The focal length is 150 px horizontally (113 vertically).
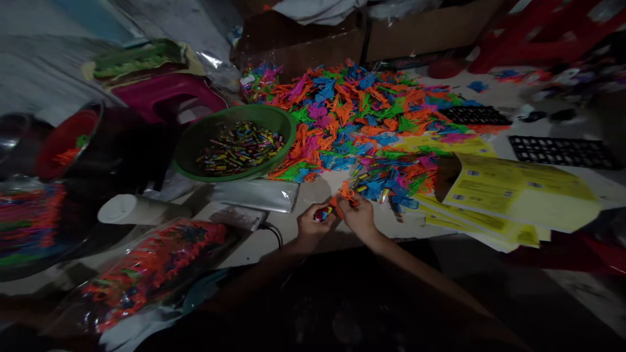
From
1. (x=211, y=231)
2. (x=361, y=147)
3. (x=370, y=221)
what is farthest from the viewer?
(x=361, y=147)

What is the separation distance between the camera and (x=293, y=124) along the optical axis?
1.348 feet

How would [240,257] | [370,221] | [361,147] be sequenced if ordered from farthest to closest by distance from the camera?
[361,147], [240,257], [370,221]

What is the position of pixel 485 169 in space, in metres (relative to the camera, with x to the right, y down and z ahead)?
(0.407, -0.021, 0.351)

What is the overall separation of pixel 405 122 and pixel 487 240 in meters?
0.455

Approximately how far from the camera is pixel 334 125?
482mm

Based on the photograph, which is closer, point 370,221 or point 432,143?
point 370,221

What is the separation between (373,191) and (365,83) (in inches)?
17.57

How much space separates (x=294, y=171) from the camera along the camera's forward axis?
1.591 feet

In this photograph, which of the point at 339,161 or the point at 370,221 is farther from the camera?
the point at 339,161

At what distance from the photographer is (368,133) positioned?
1.713 ft

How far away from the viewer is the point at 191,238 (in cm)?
32.9

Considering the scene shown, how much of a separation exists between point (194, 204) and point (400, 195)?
23.44 inches

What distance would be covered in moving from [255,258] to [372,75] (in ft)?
3.450

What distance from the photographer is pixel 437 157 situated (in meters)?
0.427

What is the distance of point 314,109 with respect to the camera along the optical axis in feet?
1.576

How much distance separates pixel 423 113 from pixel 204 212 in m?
0.797

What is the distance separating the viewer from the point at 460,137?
1.546 feet

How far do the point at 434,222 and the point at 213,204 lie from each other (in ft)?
1.959

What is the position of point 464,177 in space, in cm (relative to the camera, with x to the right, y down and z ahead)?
(36.9, 0.5, 36.0)

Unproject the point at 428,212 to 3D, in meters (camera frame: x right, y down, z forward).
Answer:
(0.303, 0.119, 0.385)

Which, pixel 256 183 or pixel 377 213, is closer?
pixel 377 213

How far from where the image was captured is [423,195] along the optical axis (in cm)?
40.3
